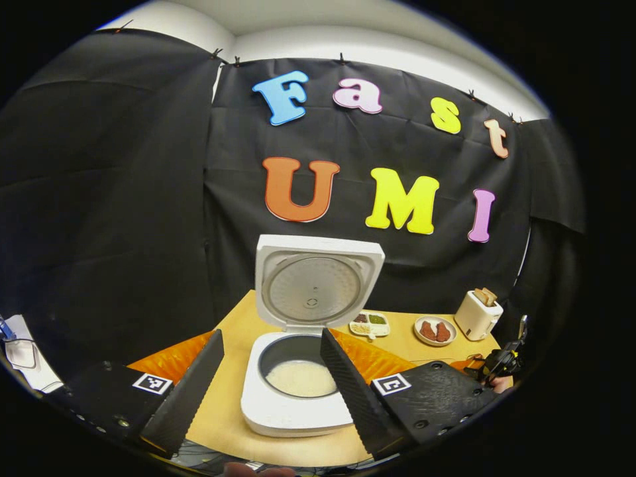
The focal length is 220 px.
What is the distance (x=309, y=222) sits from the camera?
857 millimetres

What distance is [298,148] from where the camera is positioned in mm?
800

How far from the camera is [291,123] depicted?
0.775 metres

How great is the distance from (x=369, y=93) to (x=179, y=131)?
2.724 ft

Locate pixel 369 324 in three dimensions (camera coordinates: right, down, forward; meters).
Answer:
(0.192, 0.338, 0.678)

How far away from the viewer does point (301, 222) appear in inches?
33.74

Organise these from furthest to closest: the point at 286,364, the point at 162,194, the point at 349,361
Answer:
1. the point at 162,194
2. the point at 286,364
3. the point at 349,361

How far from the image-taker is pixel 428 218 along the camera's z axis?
847 mm

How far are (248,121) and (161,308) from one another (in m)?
0.981

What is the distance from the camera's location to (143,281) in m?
0.547

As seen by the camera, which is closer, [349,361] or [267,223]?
[349,361]

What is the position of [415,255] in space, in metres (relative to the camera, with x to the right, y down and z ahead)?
(0.439, 0.082, 0.871)

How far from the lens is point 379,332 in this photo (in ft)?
2.055

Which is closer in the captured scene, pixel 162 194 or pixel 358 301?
pixel 358 301

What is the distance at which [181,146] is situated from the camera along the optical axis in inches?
24.37

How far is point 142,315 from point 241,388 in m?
0.529

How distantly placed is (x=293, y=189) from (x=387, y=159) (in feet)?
1.380

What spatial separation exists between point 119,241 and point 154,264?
17.7 centimetres

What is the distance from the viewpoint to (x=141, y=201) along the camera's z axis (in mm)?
512

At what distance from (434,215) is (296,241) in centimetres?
75.7

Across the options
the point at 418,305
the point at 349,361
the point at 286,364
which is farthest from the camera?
the point at 418,305

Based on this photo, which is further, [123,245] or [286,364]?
[123,245]

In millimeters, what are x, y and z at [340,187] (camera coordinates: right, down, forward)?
(97, -233, 827)
